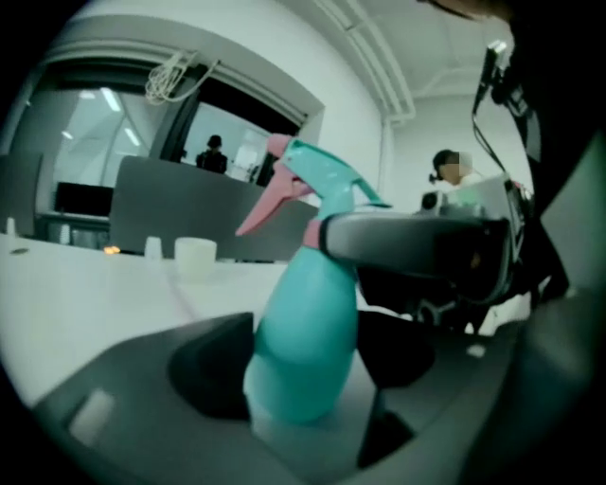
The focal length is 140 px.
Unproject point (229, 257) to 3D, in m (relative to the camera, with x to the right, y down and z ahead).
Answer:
(-0.223, 0.044, 0.394)

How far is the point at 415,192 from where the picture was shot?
1.44 m

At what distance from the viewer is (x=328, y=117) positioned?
787 millimetres

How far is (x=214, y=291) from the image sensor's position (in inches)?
9.10

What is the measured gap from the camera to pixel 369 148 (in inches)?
49.63

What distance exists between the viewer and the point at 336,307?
0.08 meters

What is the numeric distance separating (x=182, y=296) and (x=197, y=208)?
24.0 centimetres

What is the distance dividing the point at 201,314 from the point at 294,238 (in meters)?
0.40

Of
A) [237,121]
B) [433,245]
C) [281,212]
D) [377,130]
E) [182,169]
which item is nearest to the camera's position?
[433,245]

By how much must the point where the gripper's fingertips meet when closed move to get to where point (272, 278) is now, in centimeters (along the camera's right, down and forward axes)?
(-9.2, 4.2, 24.9)

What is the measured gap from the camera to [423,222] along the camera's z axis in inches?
2.71

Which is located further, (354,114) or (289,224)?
(354,114)

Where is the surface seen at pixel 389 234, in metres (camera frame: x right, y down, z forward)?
(0.050, -0.005, 0.076)

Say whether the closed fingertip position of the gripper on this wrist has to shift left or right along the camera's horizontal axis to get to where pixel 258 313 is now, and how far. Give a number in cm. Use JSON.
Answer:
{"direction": "left", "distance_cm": 8.0}

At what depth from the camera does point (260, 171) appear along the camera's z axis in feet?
3.79

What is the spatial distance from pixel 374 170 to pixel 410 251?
1.71m

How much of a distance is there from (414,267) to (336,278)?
0.05 m

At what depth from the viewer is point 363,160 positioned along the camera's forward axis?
3.893ft

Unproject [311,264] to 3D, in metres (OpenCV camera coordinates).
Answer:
(0.005, 0.016, 0.100)

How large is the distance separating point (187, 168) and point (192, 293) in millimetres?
308

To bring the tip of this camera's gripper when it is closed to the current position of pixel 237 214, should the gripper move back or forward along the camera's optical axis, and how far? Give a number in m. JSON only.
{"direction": "forward", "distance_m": 0.278}

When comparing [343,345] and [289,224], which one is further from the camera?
[289,224]

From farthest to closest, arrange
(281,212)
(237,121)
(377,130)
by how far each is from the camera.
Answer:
(377,130), (237,121), (281,212)

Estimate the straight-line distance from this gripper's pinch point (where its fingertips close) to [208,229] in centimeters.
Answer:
37.1

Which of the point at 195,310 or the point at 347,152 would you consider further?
the point at 347,152

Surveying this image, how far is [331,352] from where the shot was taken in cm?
6.8

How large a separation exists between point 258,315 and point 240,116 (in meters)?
1.32
